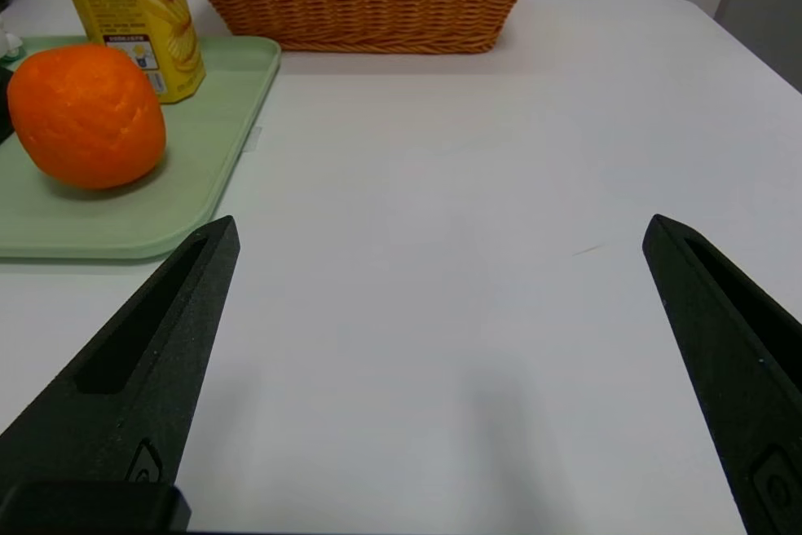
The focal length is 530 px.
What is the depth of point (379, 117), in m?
0.358
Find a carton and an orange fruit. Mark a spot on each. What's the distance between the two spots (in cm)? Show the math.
Carton: pixel (137, 24), depth ≈ 33.7 cm
Orange fruit: pixel (86, 116), depth ≈ 25.5 cm
Gap in the image plane ≈ 8.2 cm
Depth gap = 33.7 − 25.5 = 8.2 cm
Distance = √(gap in the image plane² + depth gap²) = √(8.2² + 8.2²) = 11.6 cm
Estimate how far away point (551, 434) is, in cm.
19.3
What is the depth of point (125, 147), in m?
0.273
